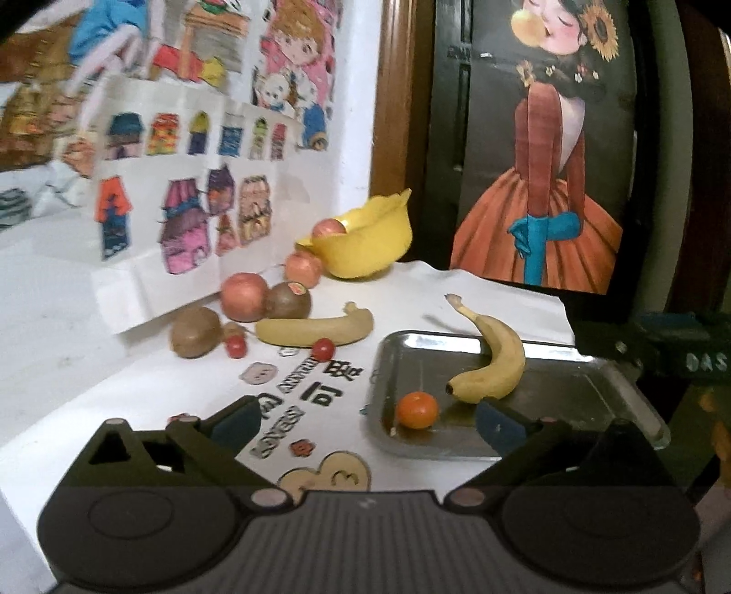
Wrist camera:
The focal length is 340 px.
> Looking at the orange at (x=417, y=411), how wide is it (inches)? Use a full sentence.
The orange at (x=417, y=411) is approximately 1.4 inches in width.
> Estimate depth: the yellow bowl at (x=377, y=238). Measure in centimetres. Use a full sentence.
From where the picture was taken, the yellow bowl at (x=377, y=238) is about 52.6 centimetres away.
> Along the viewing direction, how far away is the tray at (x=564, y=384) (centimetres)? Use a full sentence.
In this image, the depth of the tray at (x=564, y=384) is roughly 33.3 centimetres.
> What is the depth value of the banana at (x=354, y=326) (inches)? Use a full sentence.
The banana at (x=354, y=326) lies at roughly 15.5 inches from the camera.
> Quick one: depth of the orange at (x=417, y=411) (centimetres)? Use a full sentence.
From the lens, the orange at (x=417, y=411) is about 26.2 centimetres away.
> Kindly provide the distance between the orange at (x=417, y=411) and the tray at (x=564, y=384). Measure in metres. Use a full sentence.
The estimated distance from the tray at (x=564, y=384) to the orange at (x=417, y=411) is 0.197 metres.
